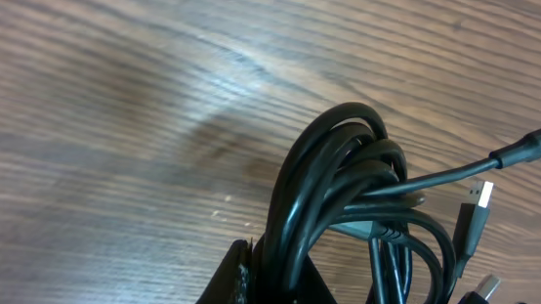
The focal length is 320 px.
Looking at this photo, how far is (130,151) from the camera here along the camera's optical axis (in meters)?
0.160

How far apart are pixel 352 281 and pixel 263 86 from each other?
0.466 ft

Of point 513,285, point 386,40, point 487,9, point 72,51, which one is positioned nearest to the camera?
point 72,51

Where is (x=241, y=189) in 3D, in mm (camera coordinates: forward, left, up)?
(181, 16, -21)

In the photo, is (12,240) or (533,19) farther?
(533,19)

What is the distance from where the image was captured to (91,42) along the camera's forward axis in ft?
0.485

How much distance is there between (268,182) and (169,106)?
6.9 centimetres

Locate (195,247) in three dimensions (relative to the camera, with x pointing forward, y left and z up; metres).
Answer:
(0.177, 0.041, -0.053)

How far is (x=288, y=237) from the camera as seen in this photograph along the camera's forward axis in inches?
2.93

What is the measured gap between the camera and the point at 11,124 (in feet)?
0.468

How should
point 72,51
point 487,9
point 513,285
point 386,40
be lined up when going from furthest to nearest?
point 513,285, point 487,9, point 386,40, point 72,51

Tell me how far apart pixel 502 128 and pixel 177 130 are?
24.1cm

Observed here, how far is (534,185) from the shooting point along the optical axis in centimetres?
26.3

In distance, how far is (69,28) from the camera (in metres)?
0.145

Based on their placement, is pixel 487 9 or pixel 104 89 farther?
pixel 487 9

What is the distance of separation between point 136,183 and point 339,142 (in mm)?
117

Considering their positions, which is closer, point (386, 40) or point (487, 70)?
point (386, 40)

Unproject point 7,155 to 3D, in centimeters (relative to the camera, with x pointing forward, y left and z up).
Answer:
(14.4, 11.9, -0.2)

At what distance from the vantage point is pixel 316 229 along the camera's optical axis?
0.080 metres

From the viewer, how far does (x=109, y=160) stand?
157 millimetres

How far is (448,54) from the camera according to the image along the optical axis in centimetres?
21.6

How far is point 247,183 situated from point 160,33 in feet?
0.297

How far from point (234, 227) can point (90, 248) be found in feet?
0.243
